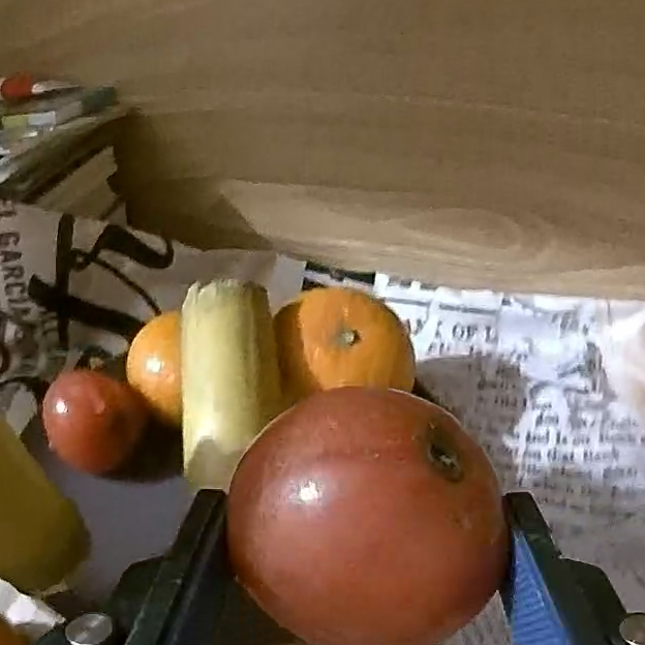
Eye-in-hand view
Q1. I'm about to grab the large red fruit located at (369, 538). How wide is it?
[A] 12 cm
[B] 5 cm
[C] 7 cm
A1. B

